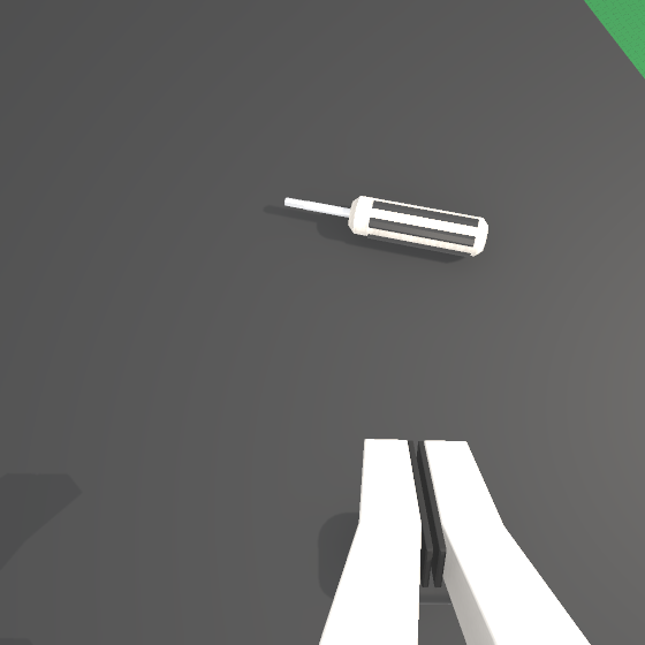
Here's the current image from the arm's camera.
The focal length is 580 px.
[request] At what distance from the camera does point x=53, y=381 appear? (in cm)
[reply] ~28.4 centimetres
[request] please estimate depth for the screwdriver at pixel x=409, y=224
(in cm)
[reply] ~26.4 centimetres
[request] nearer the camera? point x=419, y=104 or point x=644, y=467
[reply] point x=644, y=467
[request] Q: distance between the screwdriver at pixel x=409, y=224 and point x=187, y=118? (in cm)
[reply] ~13.4 centimetres
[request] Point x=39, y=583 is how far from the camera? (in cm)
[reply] ~26.5 centimetres
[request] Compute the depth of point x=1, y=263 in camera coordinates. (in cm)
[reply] ~30.0 centimetres
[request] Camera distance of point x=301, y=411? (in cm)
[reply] ~26.9 centimetres
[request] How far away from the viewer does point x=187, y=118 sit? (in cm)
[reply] ~30.7 centimetres
